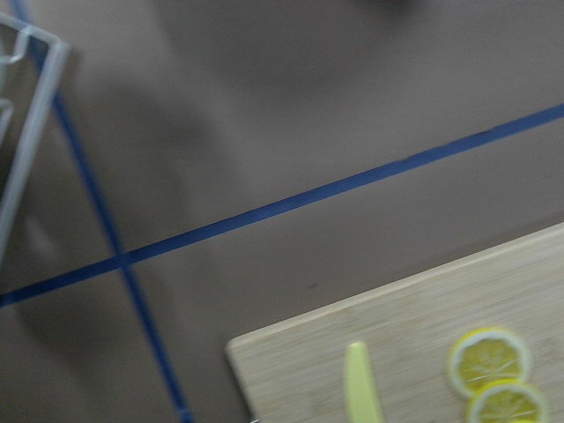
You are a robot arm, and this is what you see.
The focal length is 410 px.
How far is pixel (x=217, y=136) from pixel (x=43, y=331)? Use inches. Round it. 8
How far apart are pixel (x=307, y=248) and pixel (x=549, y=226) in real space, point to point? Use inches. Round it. 7
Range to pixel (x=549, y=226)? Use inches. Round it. 12
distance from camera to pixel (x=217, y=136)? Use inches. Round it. 12
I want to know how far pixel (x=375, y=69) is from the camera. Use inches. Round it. 12
